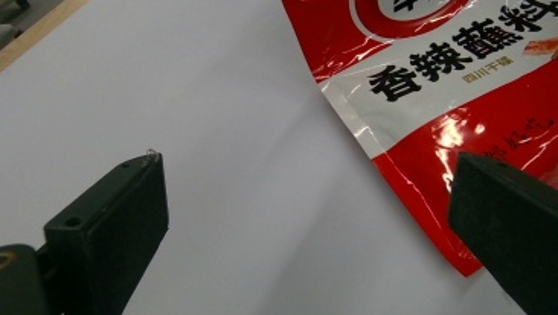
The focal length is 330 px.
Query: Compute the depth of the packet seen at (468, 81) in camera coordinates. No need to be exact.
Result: 7 in
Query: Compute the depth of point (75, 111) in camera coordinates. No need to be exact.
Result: 10 in
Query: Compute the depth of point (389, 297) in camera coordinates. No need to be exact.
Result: 6 in
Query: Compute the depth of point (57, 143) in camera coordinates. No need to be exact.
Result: 10 in
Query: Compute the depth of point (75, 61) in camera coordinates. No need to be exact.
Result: 12 in
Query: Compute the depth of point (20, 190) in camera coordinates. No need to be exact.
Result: 9 in
